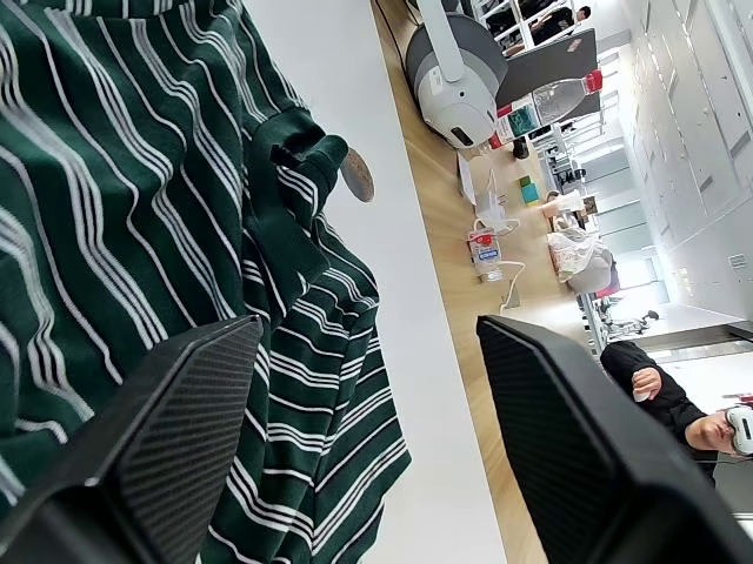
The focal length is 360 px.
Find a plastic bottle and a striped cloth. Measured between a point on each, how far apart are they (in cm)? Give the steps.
Plastic bottle: pixel (550, 102), depth: about 64.2 cm
Striped cloth: pixel (168, 170), depth: about 15.5 cm
Offset across the image: about 50.5 cm
Depth offset = 64.2 - 15.5 = 48.7 cm
Total distance = sqrt(offset across the image^2 + depth offset^2) = sqrt(50.5^2 + 48.7^2) = 70.2 cm
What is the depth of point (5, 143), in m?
0.113
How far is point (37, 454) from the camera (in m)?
0.104
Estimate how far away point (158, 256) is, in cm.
14.6
